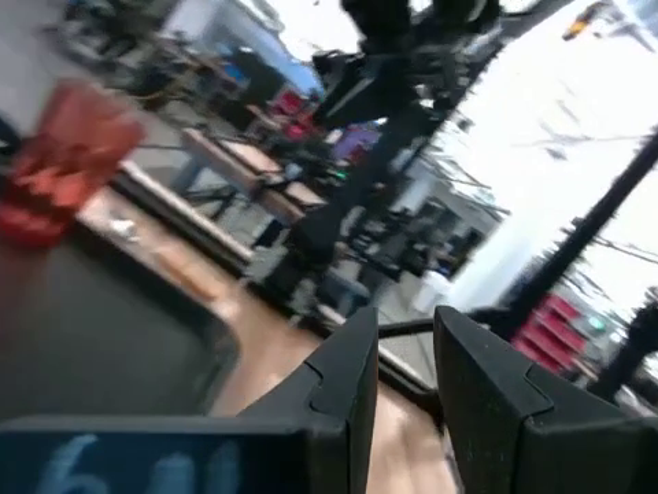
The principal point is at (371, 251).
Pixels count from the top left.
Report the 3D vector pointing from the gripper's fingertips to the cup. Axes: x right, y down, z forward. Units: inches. (-11.1, -5.2, 12.3)
